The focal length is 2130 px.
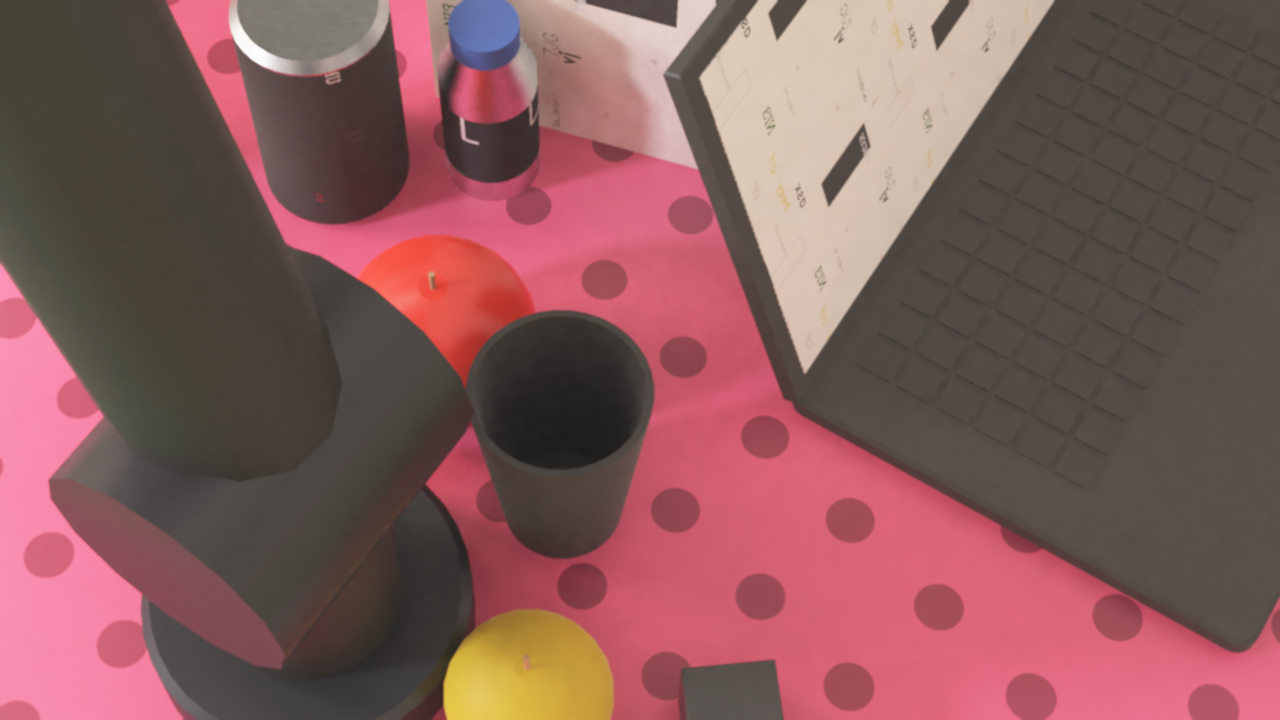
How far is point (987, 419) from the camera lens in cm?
91.2

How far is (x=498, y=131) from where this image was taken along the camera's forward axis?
0.927m

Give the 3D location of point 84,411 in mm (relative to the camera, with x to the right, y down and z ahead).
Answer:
(-240, 22, 919)

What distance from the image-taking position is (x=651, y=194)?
979mm

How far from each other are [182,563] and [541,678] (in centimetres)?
16.7

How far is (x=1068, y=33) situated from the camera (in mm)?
1013

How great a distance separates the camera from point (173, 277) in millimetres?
608

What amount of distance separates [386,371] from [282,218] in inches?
10.94

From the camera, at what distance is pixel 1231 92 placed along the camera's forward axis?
997 mm

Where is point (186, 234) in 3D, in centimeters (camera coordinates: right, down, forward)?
(-12.8, -3.5, 60.2)

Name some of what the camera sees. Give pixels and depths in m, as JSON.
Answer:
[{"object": "laptop", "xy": [1023, 263], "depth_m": 0.951}, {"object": "cup", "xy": [561, 421], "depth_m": 0.890}]

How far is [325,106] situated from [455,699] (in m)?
0.252

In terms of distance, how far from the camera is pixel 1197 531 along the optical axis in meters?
0.890

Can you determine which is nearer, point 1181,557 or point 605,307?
point 1181,557

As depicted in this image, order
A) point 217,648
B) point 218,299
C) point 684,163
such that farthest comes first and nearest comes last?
point 684,163, point 217,648, point 218,299

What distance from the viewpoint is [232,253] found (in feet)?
2.038

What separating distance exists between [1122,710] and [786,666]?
0.137 metres

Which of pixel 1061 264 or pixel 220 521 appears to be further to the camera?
pixel 1061 264
